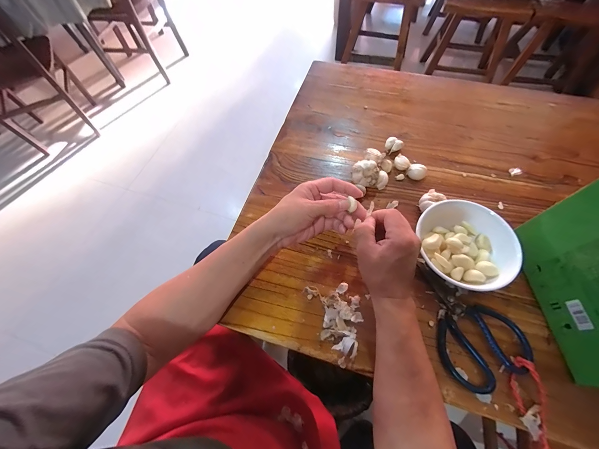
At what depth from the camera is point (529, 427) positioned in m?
0.320

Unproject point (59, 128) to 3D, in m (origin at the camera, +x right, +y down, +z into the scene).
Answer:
(-1.625, -0.654, 1.722)

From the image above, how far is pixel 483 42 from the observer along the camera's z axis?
6.587 feet

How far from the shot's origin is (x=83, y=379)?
248 mm

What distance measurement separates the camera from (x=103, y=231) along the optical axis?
1.351m

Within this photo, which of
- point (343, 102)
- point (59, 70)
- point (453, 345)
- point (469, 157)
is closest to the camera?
point (453, 345)

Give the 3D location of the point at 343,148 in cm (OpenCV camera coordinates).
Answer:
(9.6, -16.6, 55.3)

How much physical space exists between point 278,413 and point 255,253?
1.161 feet

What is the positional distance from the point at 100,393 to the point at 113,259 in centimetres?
134.5

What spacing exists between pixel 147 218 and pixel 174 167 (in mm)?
337

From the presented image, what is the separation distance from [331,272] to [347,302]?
0.181ft

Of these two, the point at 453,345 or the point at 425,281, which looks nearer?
the point at 453,345

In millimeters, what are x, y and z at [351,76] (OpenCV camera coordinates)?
(134, -384, 655)

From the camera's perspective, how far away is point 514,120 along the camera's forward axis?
559 mm

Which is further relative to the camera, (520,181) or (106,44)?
(106,44)

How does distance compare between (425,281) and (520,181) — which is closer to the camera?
(425,281)

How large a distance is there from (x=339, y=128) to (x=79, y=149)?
71.84 inches

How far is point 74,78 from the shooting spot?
1.600 metres

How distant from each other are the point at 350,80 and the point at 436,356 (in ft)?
2.059

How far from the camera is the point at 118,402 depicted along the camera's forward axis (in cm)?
28.1

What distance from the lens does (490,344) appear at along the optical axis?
0.360 meters

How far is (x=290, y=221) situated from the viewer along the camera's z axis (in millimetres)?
374

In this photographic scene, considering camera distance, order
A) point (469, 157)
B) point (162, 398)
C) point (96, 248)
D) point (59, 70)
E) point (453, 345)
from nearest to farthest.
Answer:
point (453, 345), point (162, 398), point (469, 157), point (96, 248), point (59, 70)
